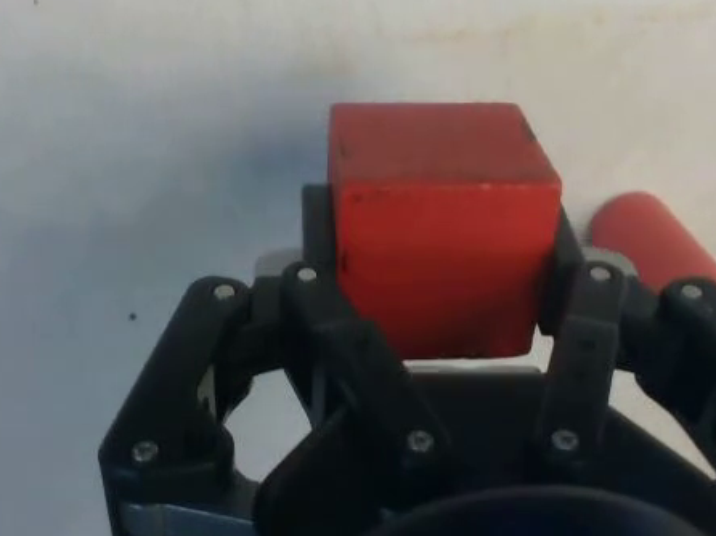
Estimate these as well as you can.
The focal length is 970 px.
How about the red cube, does it exceed 9 cm across? -> no
Now determine: the red cube or the red cylinder, which is farther from the camera? -> the red cylinder
